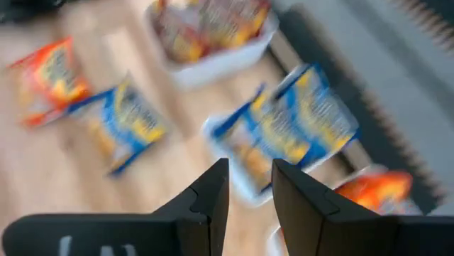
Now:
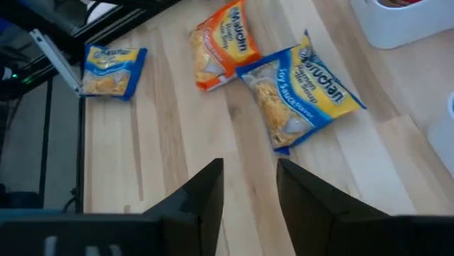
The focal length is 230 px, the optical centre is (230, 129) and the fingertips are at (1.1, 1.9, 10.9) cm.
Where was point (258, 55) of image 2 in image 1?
[87, 93]
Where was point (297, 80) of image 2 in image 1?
[121, 114]
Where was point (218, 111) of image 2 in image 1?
[49, 146]
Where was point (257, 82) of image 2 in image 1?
[87, 118]
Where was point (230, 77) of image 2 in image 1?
[59, 115]
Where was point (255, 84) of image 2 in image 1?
[85, 120]
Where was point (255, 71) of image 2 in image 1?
[85, 108]
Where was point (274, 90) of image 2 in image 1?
[102, 124]
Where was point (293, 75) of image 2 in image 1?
[118, 110]
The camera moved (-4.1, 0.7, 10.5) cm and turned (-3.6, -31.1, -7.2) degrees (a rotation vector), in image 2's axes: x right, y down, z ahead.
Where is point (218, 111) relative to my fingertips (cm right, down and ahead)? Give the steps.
In image 1: (49, 146)
Lens distortion: small, but the point shifts too little to triangulate reliably
Depth ≈ 36.7 cm
Right of the camera = (x - centre x) · depth / focal length = (218 - 230) · 36.7 / 230 = -1.9 cm
Down from the camera = (y - centre y) · depth / focal length = (111 - 129) · 36.7 / 230 = -2.9 cm
From the fingertips = (right, down, depth) - fingertips = (-1.9, -2.9, 36.7) - (1.1, 1.9, 10.9) = (-3.0, -4.8, 25.8) cm
Between the fingers? no
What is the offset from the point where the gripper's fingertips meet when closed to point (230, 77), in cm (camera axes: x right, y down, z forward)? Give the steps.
In image 1: (59, 115)
Lens distortion: small, but the point shifts too little to triangulate reliably
Depth ≈ 36.0 cm
Right of the camera = (x - centre x) · depth / focal length = (230 - 230) · 36.0 / 230 = 0.0 cm
Down from the camera = (y - centre y) · depth / focal length = (77 - 129) · 36.0 / 230 = -8.1 cm
From the fingertips = (right, down, depth) - fingertips = (0.0, -8.1, 36.0) - (1.1, 1.9, 10.9) = (-1.1, -10.0, 25.1) cm
Between the fingers? no
